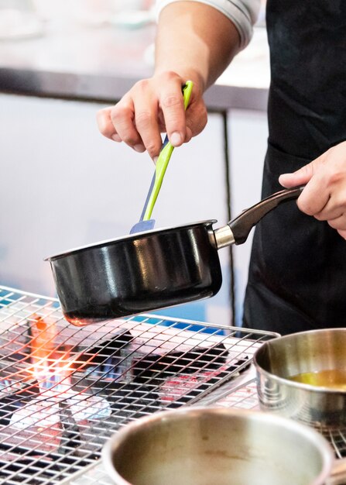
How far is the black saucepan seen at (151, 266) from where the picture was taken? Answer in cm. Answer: 113.9
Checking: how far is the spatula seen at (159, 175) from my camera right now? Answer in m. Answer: 1.305
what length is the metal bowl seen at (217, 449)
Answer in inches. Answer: 6.9
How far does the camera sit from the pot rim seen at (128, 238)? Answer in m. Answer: 1.120
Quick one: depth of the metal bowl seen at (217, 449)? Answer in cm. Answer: 94.0
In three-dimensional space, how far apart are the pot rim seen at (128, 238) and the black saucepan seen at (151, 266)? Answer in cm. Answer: 3.9
